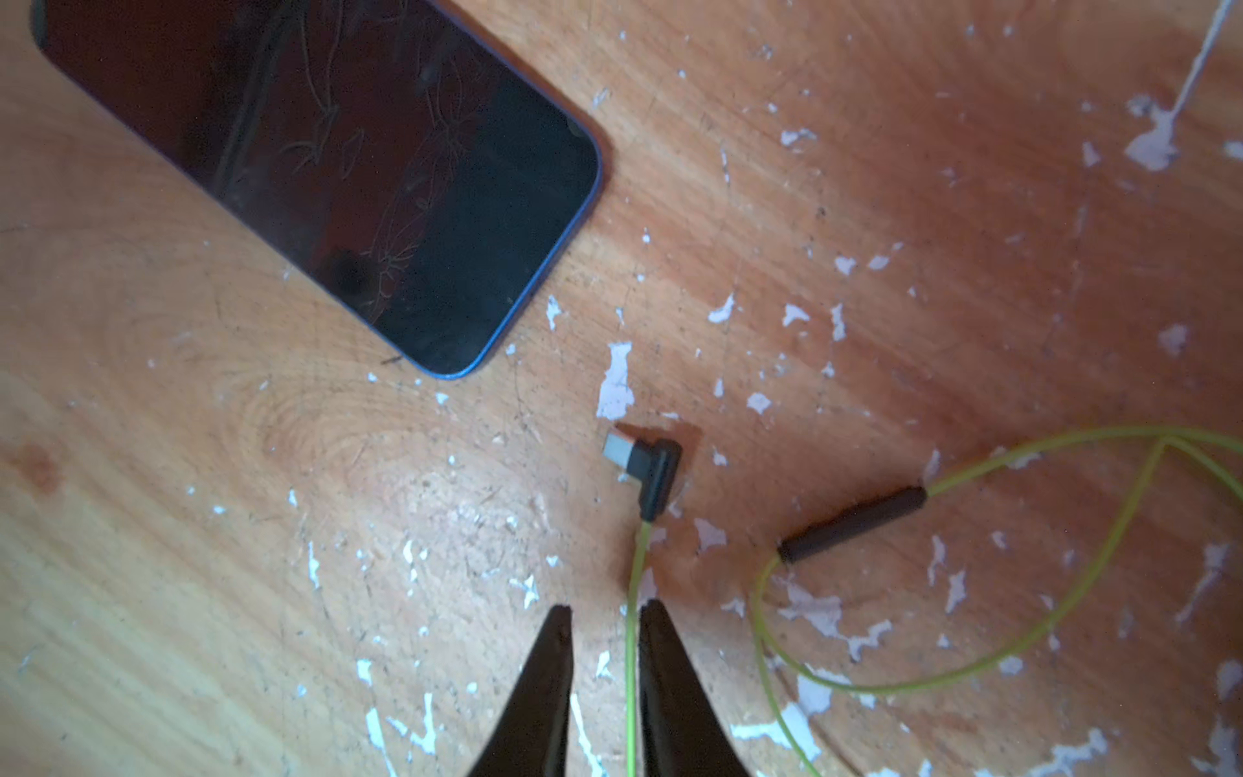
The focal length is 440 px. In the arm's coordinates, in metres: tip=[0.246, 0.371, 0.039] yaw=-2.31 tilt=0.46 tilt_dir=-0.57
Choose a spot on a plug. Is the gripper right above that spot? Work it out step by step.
Plug: at (649, 460)
Going straight down, the gripper lands at: (618, 580)
Offset right in the image ≈ 0.008 m
Offset up in the image ≈ 0.031 m
Image right, in the arm's axes = (cos(yaw), sin(yaw)) = (cos(-2.31), sin(-2.31)) = (-0.674, -0.739)
Image up, in the arm's axes = (-sin(yaw), cos(yaw)) = (0.739, -0.674)
Move = offset right × image right + offset up × image up = 0.008 × (-0.674, -0.739) + 0.031 × (0.739, -0.674) = (0.018, -0.027) m
Target = tip + move = (0.246, 0.371) + (0.018, -0.027) = (0.264, 0.344) m
Distance to move = √(0.018² + (-0.027)²) = 0.032 m
Lined up (within 0.02 m)? 0.032 ≥ 0.02, so no
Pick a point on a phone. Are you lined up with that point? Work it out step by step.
Phone: at (416, 173)
Going straight down, the gripper lands at: (618, 580)
Offset right in the image ≈ -0.054 m
Offset up in the image ≈ 0.101 m
Image right, in the arm's axes = (cos(yaw), sin(yaw)) = (cos(-2.31), sin(-2.31)) = (-0.674, -0.739)
Image up, in the arm's axes = (-sin(yaw), cos(yaw)) = (0.739, -0.674)
Move = offset right × image right + offset up × image up = -0.054 × (-0.674, -0.739) + 0.101 × (0.739, -0.674) = (0.111, -0.028) m
Target = tip + move = (0.246, 0.371) + (0.111, -0.028) = (0.357, 0.343) m
Distance to move = √(0.111² + (-0.028)²) = 0.114 m
Lined up (within 0.02 m)? 0.114 ≥ 0.02, so no
